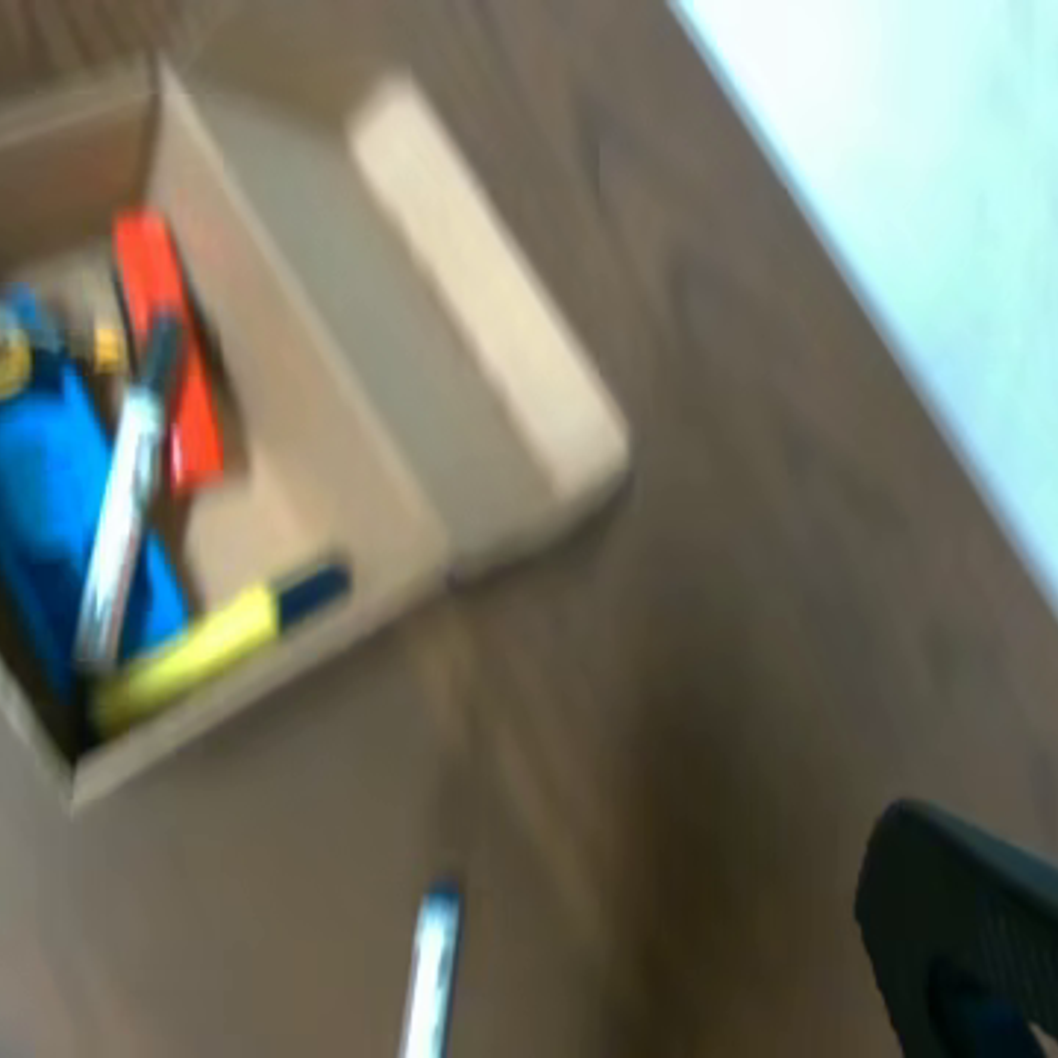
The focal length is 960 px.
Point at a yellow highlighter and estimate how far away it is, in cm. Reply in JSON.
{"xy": [271, 606], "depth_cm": 36.6}
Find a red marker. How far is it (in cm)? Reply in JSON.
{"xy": [139, 233], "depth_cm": 36.2}
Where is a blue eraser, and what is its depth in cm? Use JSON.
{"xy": [30, 445], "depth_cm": 34.6}
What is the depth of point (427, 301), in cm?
42.0
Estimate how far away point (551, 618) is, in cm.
43.0
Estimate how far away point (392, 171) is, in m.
0.435
